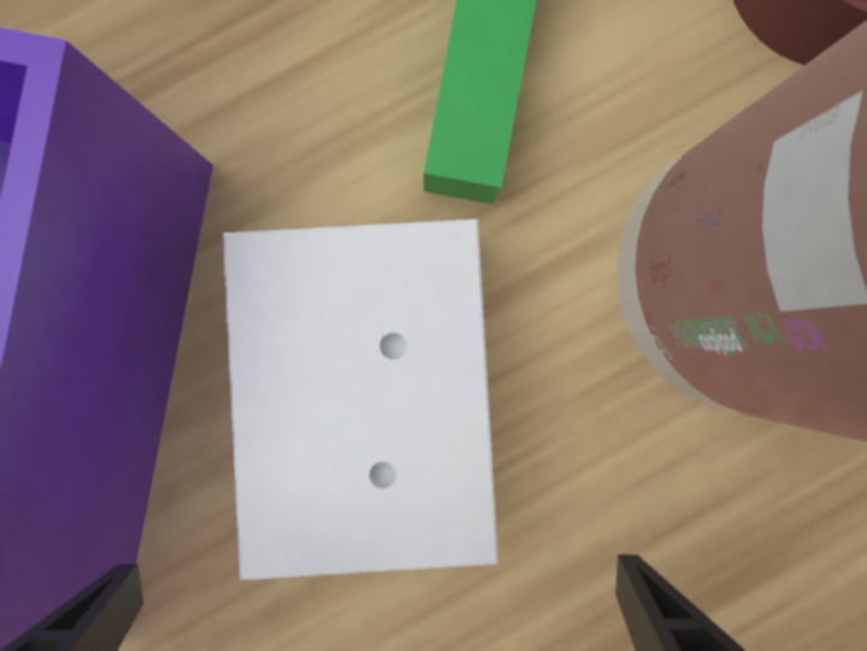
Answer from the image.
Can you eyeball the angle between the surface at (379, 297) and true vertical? 90°
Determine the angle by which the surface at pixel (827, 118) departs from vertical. 0°
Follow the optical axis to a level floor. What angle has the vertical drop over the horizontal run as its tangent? 88°
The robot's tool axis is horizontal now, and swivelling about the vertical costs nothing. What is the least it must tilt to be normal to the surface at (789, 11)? 0°
